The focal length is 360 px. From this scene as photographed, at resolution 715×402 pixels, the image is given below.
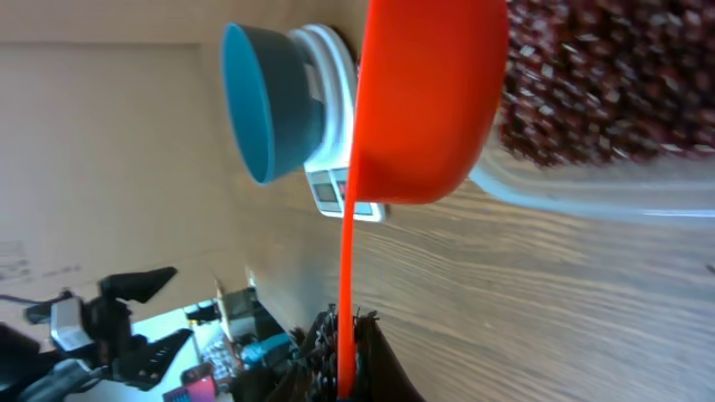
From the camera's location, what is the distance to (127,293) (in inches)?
18.64

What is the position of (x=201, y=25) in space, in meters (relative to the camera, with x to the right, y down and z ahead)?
(-0.376, -0.430, 0.886)

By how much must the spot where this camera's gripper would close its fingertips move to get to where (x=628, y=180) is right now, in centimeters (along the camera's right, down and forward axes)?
(10.5, -4.2, 4.3)

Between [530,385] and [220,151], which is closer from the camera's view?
[530,385]

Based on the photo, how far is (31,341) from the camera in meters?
0.412

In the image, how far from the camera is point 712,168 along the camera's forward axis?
12.6 cm

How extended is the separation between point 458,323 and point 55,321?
40.2 centimetres

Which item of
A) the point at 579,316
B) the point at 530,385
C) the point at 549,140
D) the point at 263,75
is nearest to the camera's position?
the point at 549,140

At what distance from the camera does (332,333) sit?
0.258ft

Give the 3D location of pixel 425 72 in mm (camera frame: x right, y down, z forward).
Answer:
(18, -32, 90)

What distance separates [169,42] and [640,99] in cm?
108.3

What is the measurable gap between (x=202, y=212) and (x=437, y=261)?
93.1 centimetres

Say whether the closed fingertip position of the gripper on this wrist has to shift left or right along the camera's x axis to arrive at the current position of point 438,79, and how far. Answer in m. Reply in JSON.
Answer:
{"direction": "right", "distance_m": 0.021}

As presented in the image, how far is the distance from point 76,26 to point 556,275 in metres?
1.007

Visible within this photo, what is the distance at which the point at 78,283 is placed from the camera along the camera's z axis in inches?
37.08

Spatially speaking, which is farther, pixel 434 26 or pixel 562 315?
pixel 562 315

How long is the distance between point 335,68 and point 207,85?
0.857m

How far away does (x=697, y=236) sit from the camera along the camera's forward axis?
0.529ft

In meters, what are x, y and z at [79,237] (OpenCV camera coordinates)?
(-0.715, 0.098, 0.936)

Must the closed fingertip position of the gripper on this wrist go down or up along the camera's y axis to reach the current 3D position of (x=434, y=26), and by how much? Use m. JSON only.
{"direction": "up", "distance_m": 0.077}

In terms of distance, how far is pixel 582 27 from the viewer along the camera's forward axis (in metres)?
0.146

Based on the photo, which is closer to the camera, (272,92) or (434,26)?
(434,26)

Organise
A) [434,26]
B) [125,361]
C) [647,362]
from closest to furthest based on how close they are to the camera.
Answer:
[434,26], [647,362], [125,361]

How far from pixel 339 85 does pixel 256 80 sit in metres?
0.143

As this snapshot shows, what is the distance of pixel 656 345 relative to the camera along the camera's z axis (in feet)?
0.612

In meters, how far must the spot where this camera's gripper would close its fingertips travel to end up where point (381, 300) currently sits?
0.359

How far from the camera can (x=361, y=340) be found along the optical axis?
0.076 m
